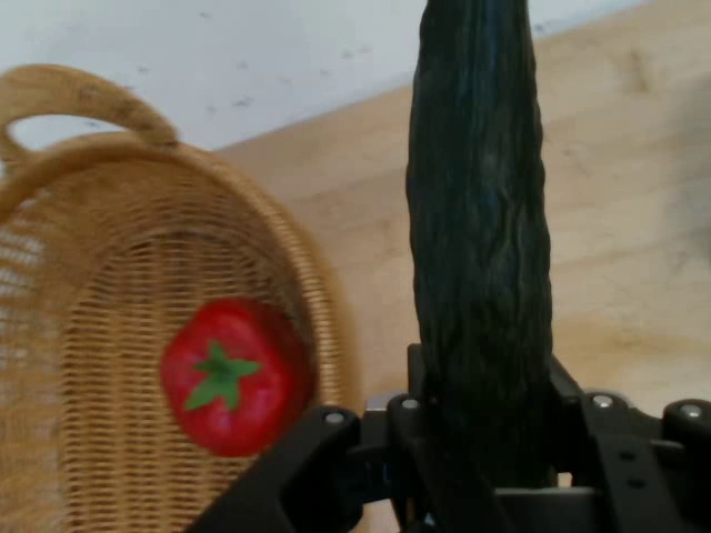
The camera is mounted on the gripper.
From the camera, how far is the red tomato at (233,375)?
338 millimeters

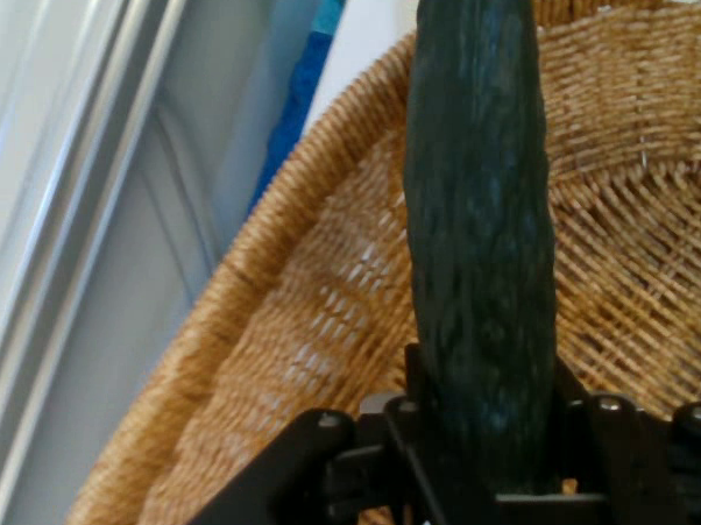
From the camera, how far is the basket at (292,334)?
239 millimeters

